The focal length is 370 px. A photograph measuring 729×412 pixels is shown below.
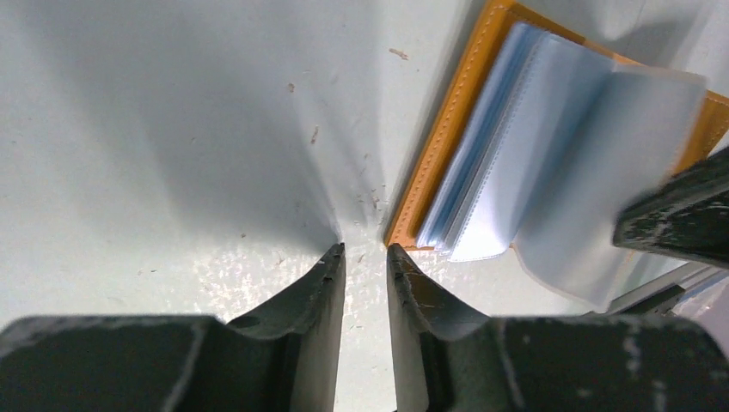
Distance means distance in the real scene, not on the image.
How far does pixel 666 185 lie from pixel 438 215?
81 millimetres

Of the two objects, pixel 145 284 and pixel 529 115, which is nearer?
pixel 145 284

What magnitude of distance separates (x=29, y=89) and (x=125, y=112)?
18 millimetres

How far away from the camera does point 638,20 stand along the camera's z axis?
15.9 centimetres

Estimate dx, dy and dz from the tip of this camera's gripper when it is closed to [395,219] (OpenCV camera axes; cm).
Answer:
(1.4, -1.4, 0.6)

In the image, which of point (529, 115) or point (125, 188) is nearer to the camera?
point (125, 188)

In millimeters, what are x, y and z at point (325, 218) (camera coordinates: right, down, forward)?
(-16, 5, 139)

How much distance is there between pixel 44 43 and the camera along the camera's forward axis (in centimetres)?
7.9

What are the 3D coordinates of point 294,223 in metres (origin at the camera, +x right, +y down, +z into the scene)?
(-0.026, 0.006, 0.134)

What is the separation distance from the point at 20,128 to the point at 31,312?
2.27 inches

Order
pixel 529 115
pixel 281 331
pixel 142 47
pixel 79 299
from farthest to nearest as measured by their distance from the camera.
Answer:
1. pixel 529 115
2. pixel 79 299
3. pixel 142 47
4. pixel 281 331

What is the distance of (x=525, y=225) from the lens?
0.174 meters

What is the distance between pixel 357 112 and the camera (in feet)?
0.399

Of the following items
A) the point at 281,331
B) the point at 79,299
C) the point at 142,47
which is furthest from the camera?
the point at 79,299

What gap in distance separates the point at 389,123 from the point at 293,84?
0.121ft

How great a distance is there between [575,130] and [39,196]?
183mm

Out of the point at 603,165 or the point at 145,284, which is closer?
the point at 145,284

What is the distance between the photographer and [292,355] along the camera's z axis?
5.6 centimetres

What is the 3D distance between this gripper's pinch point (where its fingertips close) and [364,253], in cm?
1.0

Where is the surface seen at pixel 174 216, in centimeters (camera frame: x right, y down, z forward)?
(-5.9, 0.3, 11.2)

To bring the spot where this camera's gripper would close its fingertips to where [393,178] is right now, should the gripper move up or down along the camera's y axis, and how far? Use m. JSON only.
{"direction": "up", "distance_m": 0.030}

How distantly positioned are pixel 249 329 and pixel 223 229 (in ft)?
0.194

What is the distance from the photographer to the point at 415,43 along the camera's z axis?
118 millimetres

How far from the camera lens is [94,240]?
0.345 feet

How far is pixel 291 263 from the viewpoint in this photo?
0.144 metres

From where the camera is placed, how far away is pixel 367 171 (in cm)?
13.6

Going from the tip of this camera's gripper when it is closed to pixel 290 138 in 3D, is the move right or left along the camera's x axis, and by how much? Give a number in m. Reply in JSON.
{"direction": "left", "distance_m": 0.022}
